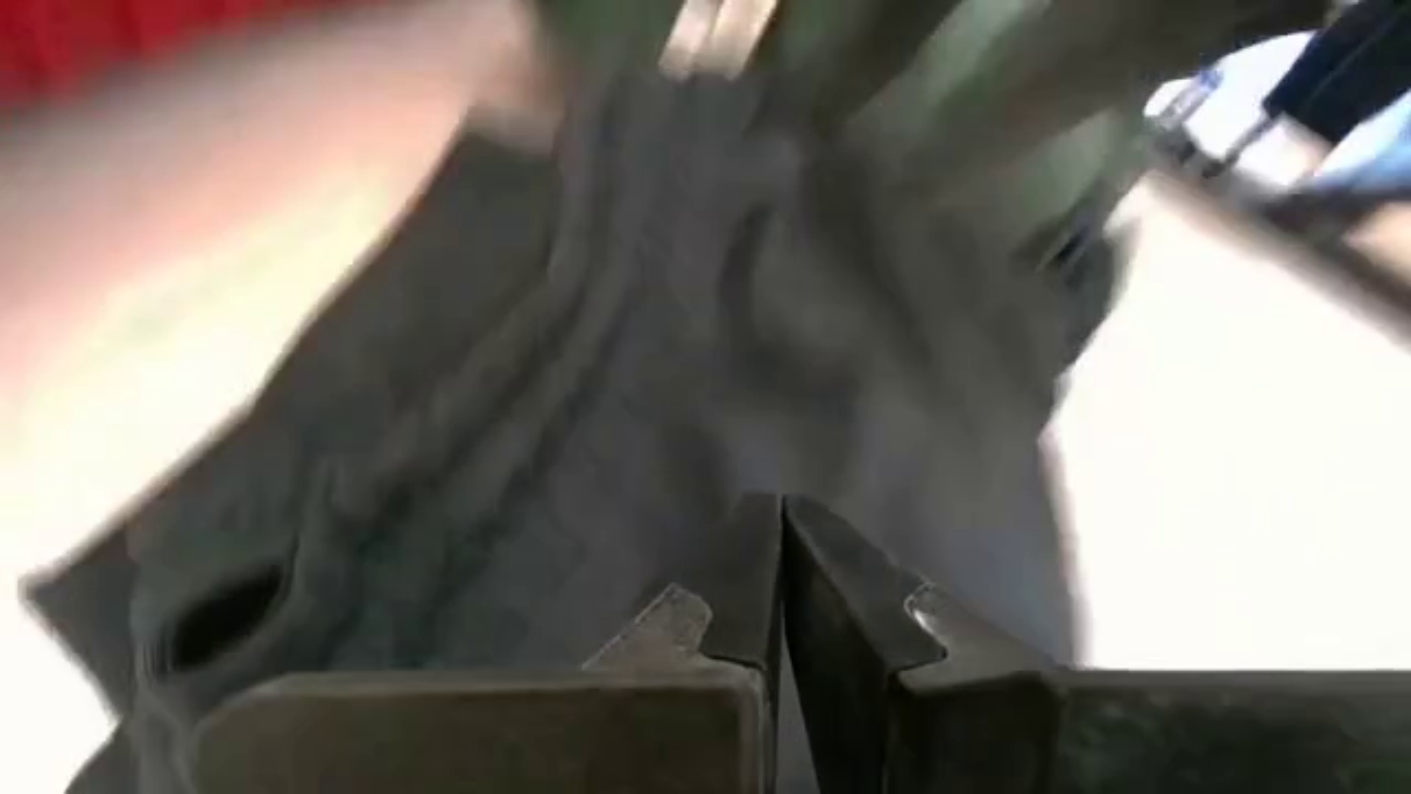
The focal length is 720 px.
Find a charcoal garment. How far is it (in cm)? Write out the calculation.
Location: (658, 323)
Endpoints: (190, 467), (1066, 332)
Size in pixels = √((1066 − 190)² + (467 − 332)²) = 886 px
Physical size ≈ 35.6 cm
Depth = focal length × physical size / size in pixels = 720 × 35.6 / 886 = 28.9 cm
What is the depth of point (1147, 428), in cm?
36.3
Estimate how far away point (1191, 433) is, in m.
0.371
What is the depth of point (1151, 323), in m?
0.421
